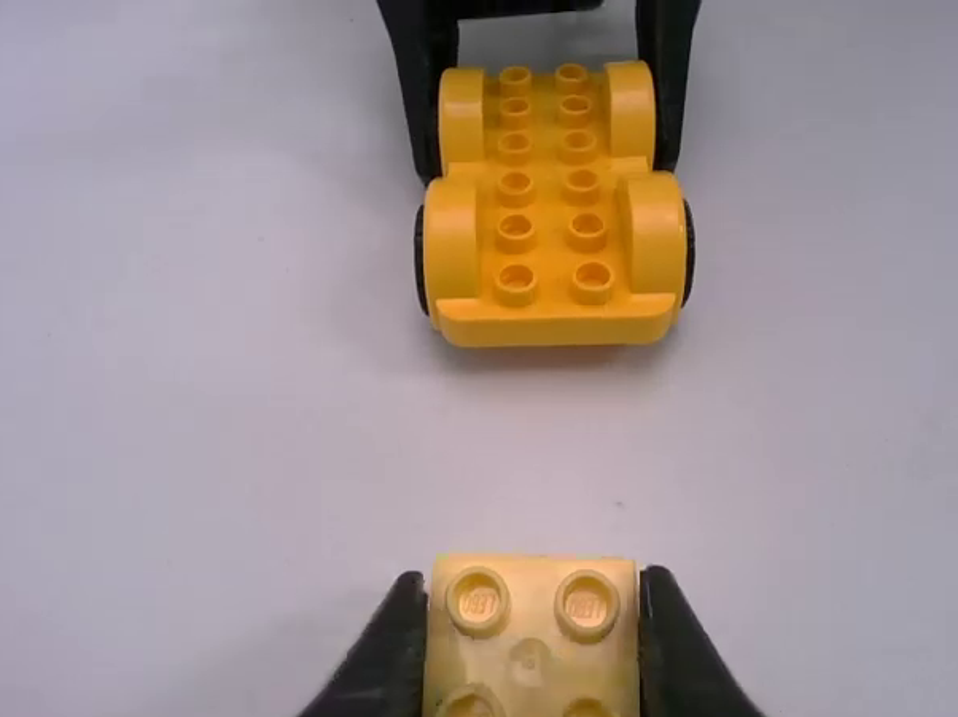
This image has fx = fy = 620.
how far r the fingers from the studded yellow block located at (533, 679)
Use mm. 13 millimetres
